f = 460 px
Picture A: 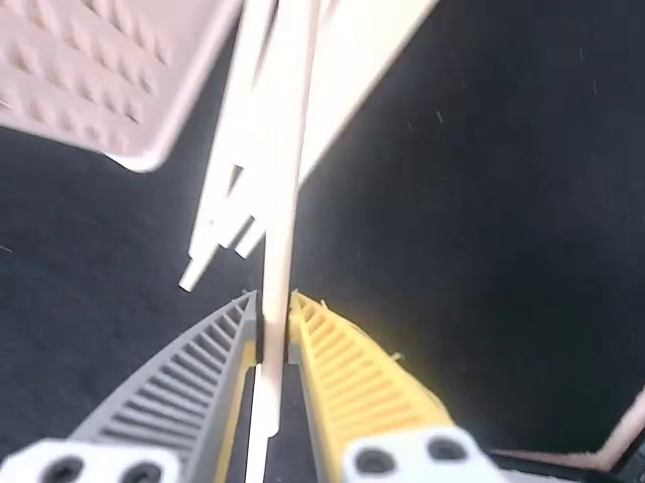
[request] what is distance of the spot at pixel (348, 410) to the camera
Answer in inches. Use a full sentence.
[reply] The depth of the spot at pixel (348, 410) is 3.5 inches.
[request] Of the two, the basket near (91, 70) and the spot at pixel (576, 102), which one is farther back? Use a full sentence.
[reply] Of the basket near (91, 70) and the spot at pixel (576, 102), the more remote from the camera is the spot at pixel (576, 102).
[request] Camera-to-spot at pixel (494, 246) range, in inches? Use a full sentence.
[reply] The distance between the lens and the spot at pixel (494, 246) is 8.3 inches.
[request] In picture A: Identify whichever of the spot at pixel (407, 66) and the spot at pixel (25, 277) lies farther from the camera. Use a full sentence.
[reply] Of the spot at pixel (407, 66) and the spot at pixel (25, 277), the camera is farther from the spot at pixel (25, 277).
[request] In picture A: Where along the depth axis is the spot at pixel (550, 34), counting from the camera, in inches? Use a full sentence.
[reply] Along the camera's viewing axis, the spot at pixel (550, 34) is 8.3 inches out.
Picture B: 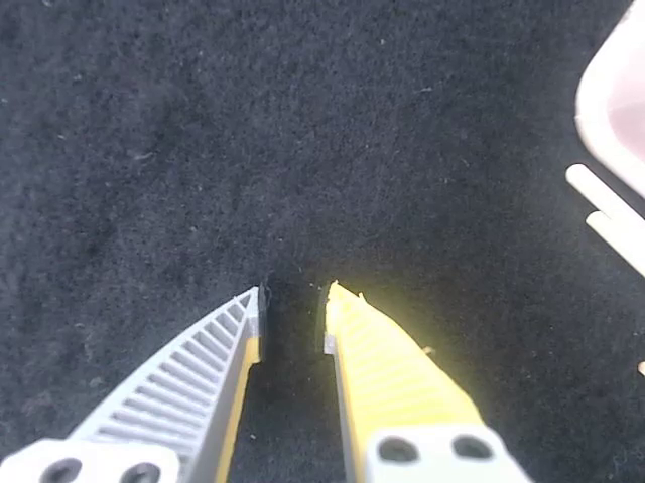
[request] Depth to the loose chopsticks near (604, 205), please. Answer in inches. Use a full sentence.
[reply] The distance from the camera to the loose chopsticks near (604, 205) is 5.2 inches.
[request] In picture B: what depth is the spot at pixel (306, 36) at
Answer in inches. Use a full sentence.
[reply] The spot at pixel (306, 36) has a depth from the camera of 4.8 inches.
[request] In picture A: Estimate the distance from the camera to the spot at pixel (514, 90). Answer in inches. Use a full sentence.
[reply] The z-distance from the camera to the spot at pixel (514, 90) is 8.4 inches.
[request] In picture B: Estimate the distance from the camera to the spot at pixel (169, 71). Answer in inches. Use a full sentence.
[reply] The range from the camera to the spot at pixel (169, 71) is 4.7 inches.
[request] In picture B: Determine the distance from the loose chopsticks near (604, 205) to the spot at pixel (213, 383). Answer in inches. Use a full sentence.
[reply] The real-world distance between the loose chopsticks near (604, 205) and the spot at pixel (213, 383) is approximately 4.6 inches.
